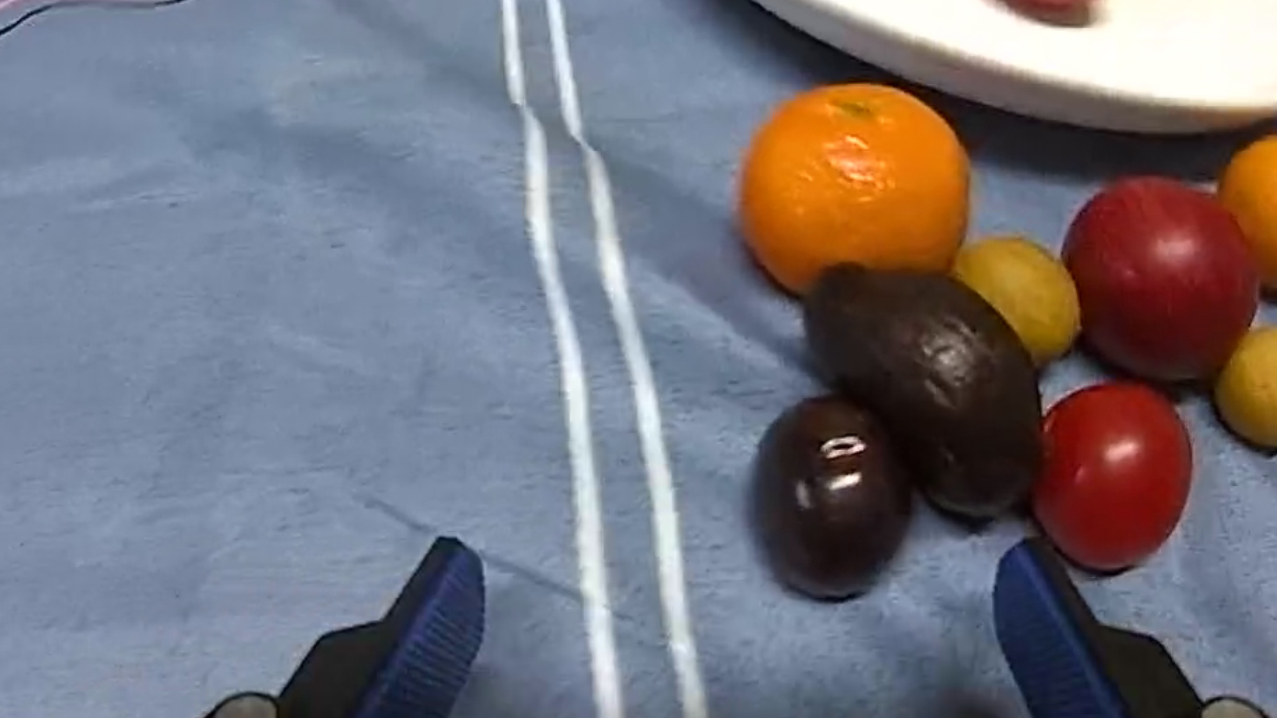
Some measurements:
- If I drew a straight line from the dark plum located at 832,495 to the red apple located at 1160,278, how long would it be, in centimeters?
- 7.5 centimeters
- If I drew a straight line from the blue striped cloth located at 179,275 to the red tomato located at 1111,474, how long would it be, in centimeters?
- 19.6 centimeters
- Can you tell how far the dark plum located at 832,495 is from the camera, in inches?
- 5.0 inches
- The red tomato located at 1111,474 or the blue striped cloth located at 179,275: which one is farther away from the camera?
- the blue striped cloth
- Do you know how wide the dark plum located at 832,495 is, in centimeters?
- 2.5 centimeters
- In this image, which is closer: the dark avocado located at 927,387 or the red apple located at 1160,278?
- the dark avocado
